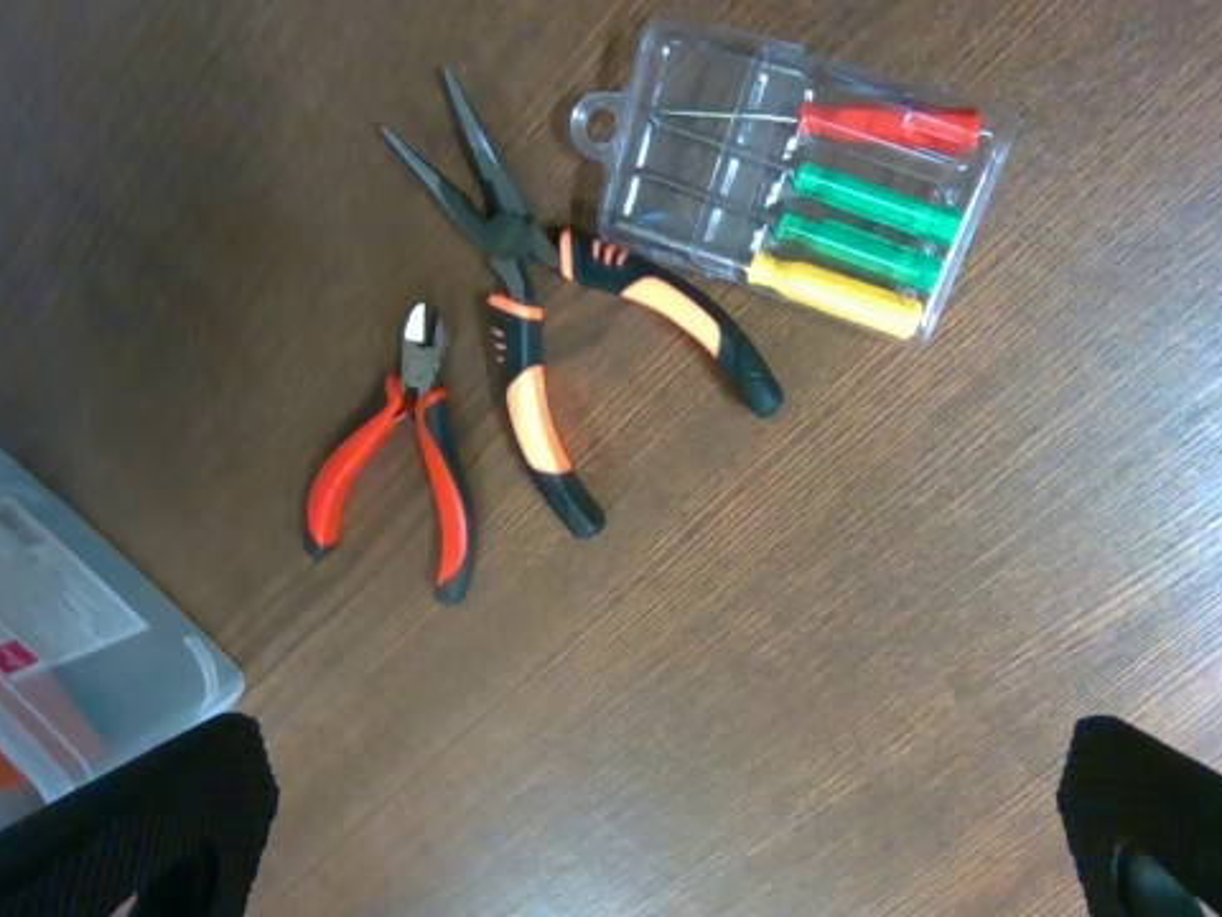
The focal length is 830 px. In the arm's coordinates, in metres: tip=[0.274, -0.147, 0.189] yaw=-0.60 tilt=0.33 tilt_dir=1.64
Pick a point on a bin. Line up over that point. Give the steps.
Bin: pixel (8, 612)
Going straight down, the gripper lands at: (787, 461)
Gap right in the image: about -0.275 m
Gap up in the image: about -0.057 m
Image right, in the arm's axes = (cos(yaw), sin(yaw)) = (cos(-0.60), sin(-0.60)) = (0.825, -0.565)
Image up, in the arm's axes = (-sin(yaw), cos(yaw)) = (0.565, 0.825)
Move = gap right * image right + gap up * image up = -0.275 * (0.825, -0.565) + (-0.057) * (0.565, 0.825) = (-0.259, 0.108) m
Goal = tip + move = (0.274, -0.147) + (-0.259, 0.108) = (0.015, -0.039) m
Length of the move = sqrt((-0.259)^2 + 0.108^2) = 0.281 m
Lined up before the move (within 0.02 m)? 0.281 >= 0.02, so no
